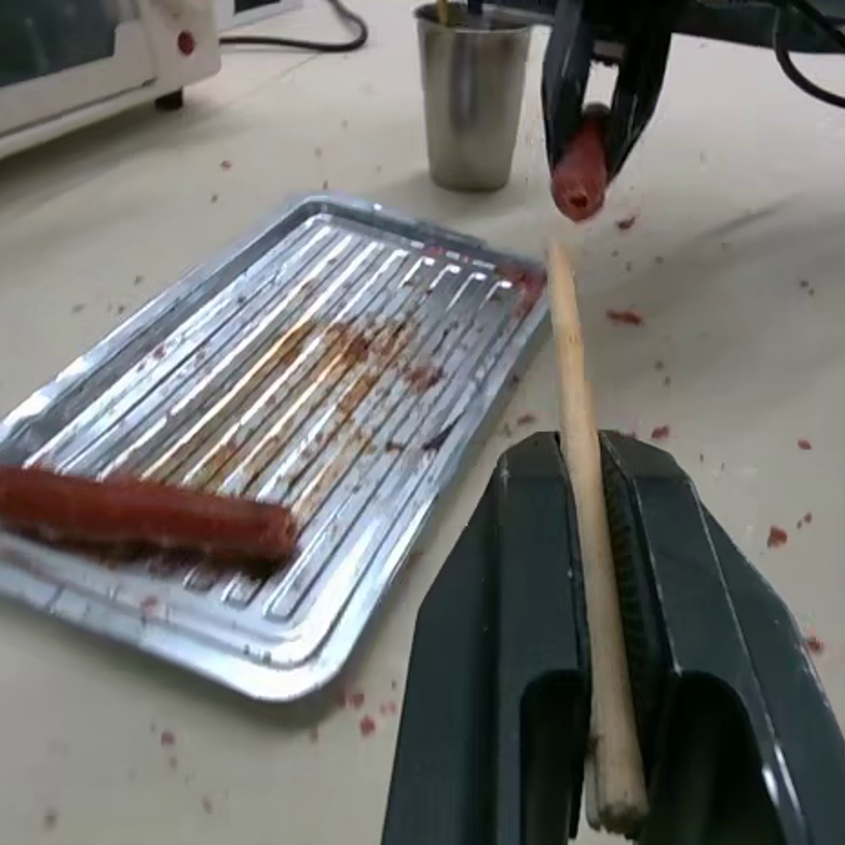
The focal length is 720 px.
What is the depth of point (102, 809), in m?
0.156
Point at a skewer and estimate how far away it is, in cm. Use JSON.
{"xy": [575, 392], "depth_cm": 10.2}
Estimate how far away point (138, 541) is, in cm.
20.3
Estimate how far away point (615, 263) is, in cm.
35.2
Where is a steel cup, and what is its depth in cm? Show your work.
Position in the image: (475, 67)
Edges: (425, 97), (521, 97)
Span in the image = 521 - 425 = 96 px
Actual span ~ 5.1 cm
Depth = focal length * actual span / span in the image = 720 * 5.1 / 96 = 38.2 cm
